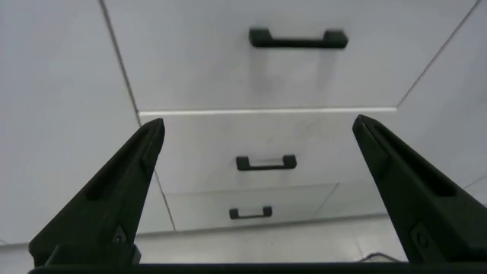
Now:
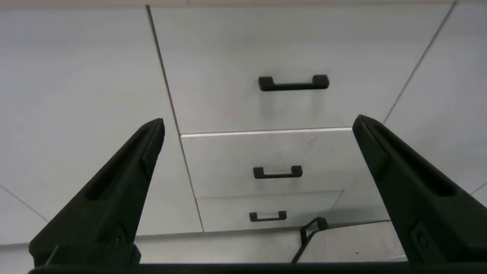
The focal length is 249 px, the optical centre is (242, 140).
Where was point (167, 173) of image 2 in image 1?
hidden
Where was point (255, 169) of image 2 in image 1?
[238, 159]
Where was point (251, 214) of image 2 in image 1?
[231, 210]
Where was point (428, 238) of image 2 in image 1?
on the gripper
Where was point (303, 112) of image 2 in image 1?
[306, 84]
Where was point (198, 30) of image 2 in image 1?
out of view
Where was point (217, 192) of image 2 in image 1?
[192, 186]
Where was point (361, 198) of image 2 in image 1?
[356, 192]
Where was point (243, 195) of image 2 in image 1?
[224, 191]
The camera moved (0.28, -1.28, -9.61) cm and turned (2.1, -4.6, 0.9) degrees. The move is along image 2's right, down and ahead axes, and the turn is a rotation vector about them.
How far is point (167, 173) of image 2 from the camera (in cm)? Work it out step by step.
In image 1: hidden, so can't triangulate
Depth ~ 46.8 cm
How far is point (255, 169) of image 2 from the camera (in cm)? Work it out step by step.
In image 1: (238, 159)
Lens distortion: small
With the camera's turn undone = (238, 159) rotated by (-2.1, 4.6, -0.9) degrees = (258, 168)
Parallax in x = 258 - 255 = 3 px, too small to triangulate
Depth ~ 47.9 cm
